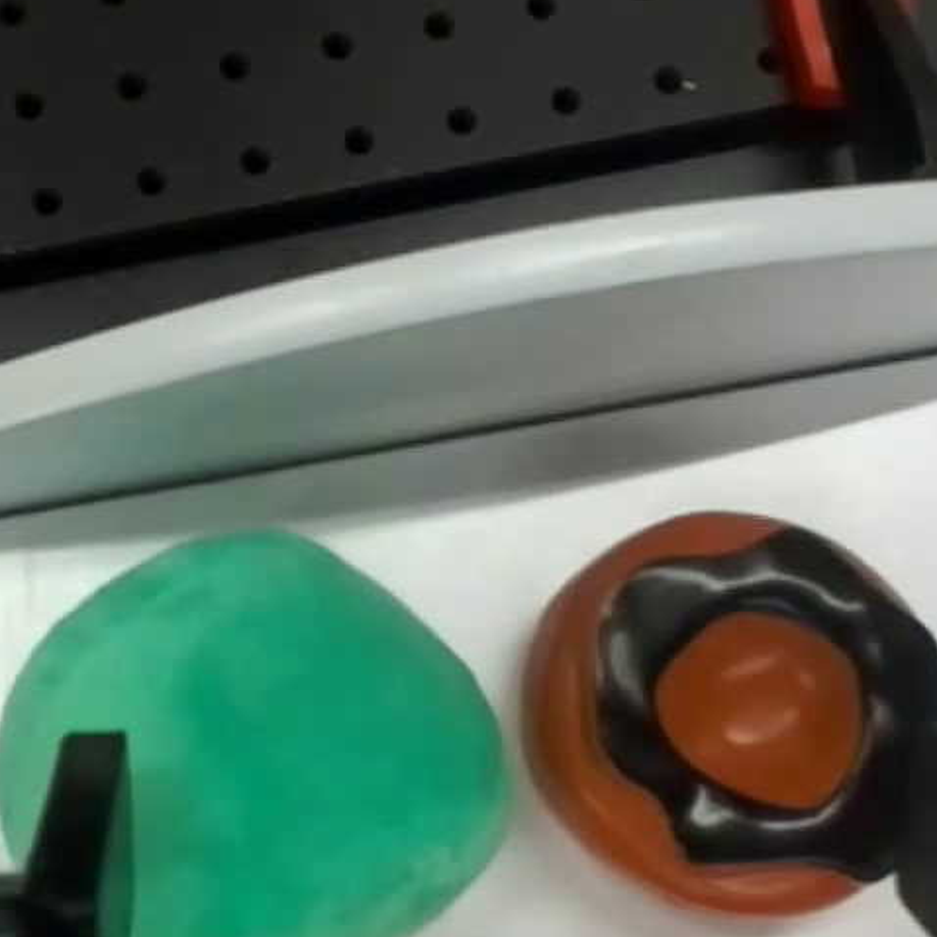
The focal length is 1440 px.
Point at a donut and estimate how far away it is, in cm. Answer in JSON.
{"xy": [755, 708], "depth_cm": 20.2}
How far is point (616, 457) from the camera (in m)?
0.24
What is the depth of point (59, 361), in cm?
19.5
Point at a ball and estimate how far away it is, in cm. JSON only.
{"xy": [289, 763], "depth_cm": 16.9}
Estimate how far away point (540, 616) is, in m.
0.23
